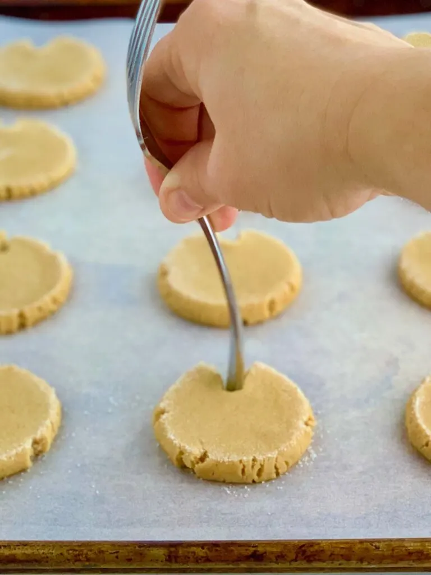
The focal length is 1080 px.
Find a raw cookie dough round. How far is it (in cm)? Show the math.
Position in the image: (234, 425)
Endpoints: (152, 423), (311, 427)
Size in pixels = √((311 − 152)² + (427 − 423)²) = 159 px
Actual size ≈ 6.1 cm
Depth = focal length × actual size / size in pixels = 1080 × 6.1 / 159 = 41.4 cm
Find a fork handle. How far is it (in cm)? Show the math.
Position in the image: (229, 292)
Endpoints: (146, 149), (241, 387)
Size in pixels = √((241 − 146)² + (387 − 149)²) = 256 px
Actual size ≈ 9.9 cm
Depth = focal length × actual size / size in pixels = 1080 × 9.9 / 256 = 41.8 cm
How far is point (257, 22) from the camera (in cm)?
33.3
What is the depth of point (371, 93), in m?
0.303
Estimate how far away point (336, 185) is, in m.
0.322
